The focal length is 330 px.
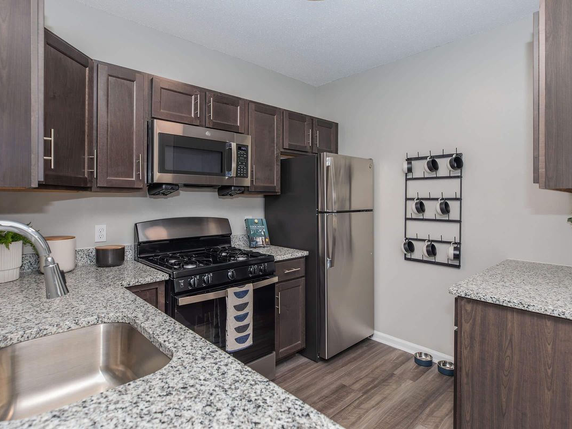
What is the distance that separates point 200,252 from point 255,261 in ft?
1.77

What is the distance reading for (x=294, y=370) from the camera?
2.67 m

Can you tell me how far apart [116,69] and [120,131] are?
15.0 inches

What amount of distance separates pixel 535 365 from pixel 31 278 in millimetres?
2558

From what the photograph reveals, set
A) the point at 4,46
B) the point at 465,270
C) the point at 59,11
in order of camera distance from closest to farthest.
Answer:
the point at 4,46
the point at 59,11
the point at 465,270

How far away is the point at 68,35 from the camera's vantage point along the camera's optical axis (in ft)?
7.10

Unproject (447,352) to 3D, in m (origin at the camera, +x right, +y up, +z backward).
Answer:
(1.33, -1.13, -2.74)

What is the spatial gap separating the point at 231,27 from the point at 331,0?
796 millimetres

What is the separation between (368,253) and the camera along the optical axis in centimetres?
311

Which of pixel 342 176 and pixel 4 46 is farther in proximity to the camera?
pixel 342 176

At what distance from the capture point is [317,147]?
3312mm

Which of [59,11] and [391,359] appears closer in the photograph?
[59,11]

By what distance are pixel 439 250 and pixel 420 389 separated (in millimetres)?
1078

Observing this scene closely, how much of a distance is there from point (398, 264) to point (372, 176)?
0.85 m

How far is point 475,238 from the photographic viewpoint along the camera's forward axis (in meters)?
2.60

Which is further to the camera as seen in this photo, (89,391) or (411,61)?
(411,61)

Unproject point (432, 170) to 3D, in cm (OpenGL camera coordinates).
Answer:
(122, 36, -277)

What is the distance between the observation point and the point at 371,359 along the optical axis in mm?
2847

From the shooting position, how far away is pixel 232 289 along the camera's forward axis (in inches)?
88.3

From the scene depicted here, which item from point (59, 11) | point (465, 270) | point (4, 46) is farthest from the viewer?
point (465, 270)

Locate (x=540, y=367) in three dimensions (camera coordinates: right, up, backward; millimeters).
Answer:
(1108, -665, -1455)

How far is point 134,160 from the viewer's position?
2.18 m

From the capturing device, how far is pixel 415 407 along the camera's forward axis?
2.18 metres
